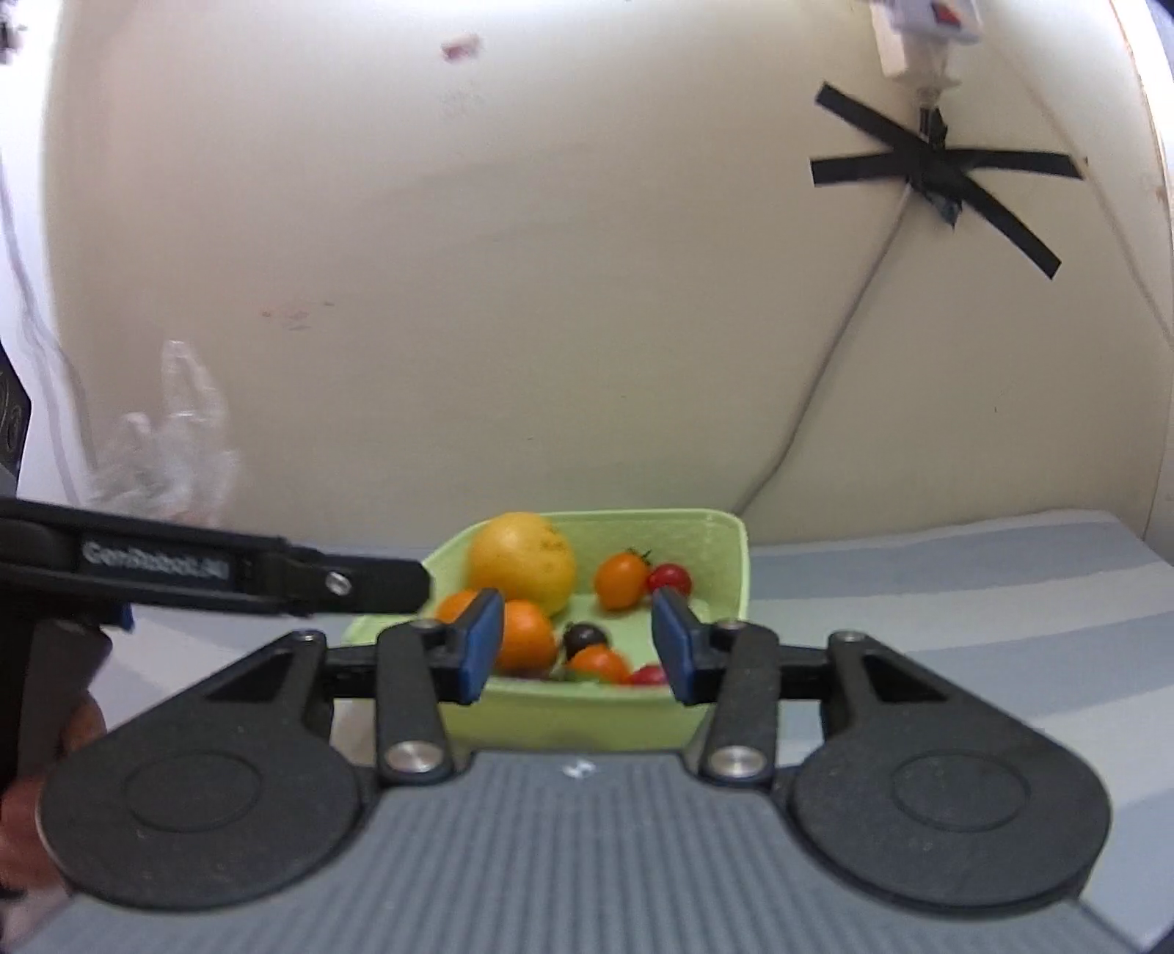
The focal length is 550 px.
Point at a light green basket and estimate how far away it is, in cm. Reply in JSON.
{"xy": [519, 713], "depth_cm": 19.1}
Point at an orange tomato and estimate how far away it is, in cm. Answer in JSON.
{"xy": [621, 574], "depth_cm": 30.9}
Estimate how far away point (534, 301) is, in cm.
36.7
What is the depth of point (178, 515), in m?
0.440
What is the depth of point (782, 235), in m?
0.308
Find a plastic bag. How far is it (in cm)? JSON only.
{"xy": [173, 472], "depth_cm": 44.3}
